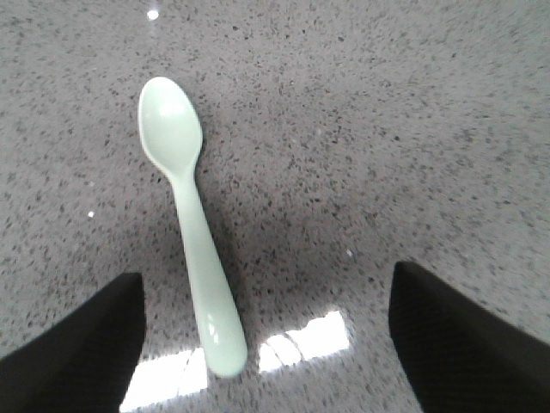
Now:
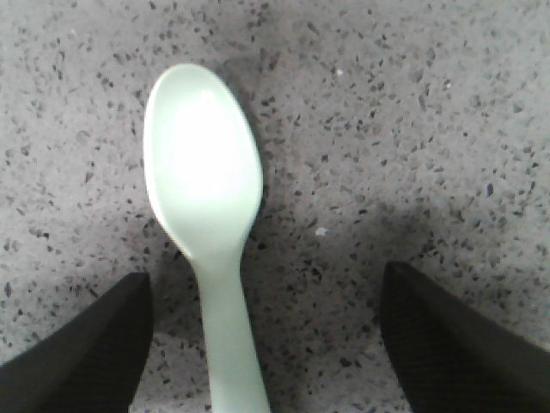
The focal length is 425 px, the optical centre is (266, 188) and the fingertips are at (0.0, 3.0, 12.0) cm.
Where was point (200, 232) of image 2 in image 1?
[169, 156]
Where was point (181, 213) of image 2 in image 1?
[157, 146]
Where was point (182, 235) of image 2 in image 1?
[160, 160]
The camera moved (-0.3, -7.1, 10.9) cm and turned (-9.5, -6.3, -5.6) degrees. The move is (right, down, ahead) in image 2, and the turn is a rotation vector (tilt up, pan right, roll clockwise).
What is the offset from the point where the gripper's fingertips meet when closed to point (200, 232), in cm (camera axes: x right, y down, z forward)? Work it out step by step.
Match in image 1: (169, 156)
Lens distortion: small
Corrected for the turn = (169, 156) rotated by (9.5, 6.3, 5.6) degrees = (222, 78)
Disparity in y = 78 - 232 = -154 px
Pixels from centre = 78 - 188 = -110 px
Depth = (focal length · move down - pixels from centre · move ahead) / disparity = (425 · (-7.1) - (-110) · 10.9) / (-154) = (-3017.5 - (-1199)) / (-154) = -1818.5 / (-154) = 11.8 cm
Right of the camera = (x - centre x) · depth / focal length = (200 - 266) · 11.8 / 425 = -1.8 cm
Down from the camera = (y - centre y) · depth / focal length = (232 - 188) · 11.8 / 425 = 1.2 cm
Offset = (right, down, depth) - fingertips = (-1.8, 1.2, 11.8) - (0.0, 3.0, 12.0) = (-1.8, -1.8, -0.2) cm
If I closed now, would that point be between the fingertips? maybe
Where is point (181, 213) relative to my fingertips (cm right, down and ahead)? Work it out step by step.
Match in image 1: (157, 146)
Lens distortion: small
Corrected for the turn = (157, 146) rotated by (9.5, 6.3, 5.6) degrees = (211, 66)
Disparity in y = 66 - 213 = -147 px
Pixels from centre = 66 - 188 = -122 px
Depth = (focal length · move down - pixels from centre · move ahead) / disparity = (425 · (-7.1) - (-122) · 10.9) / (-147) = (-3017.5 - (-1329.8)) / (-147) = -1687.7 / (-147) = 11.5 cm
Right of the camera = (x - centre x) · depth / focal length = (181 - 266) · 11.5 / 425 = -2.3 cm
Down from the camera = (y - centre y) · depth / focal length = (213 - 188) · 11.5 / 425 = 0.7 cm
Offset = (right, down, depth) - fingertips = (-2.3, 0.7, 11.5) - (0.0, 3.0, 12.0) = (-2.3, -2.3, -0.5) cm
If I closed now, would that point be between the fingertips? no
